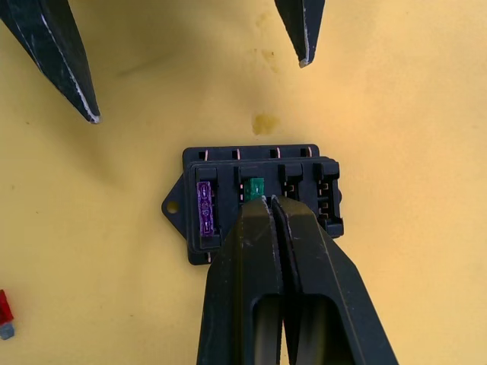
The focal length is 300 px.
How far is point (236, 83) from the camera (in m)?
0.143
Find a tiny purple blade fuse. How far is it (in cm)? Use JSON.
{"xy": [203, 186], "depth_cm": 12.2}
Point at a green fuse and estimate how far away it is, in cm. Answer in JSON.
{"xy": [254, 185], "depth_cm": 12.5}
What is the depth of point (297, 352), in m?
0.064
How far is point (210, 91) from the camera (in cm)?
14.0
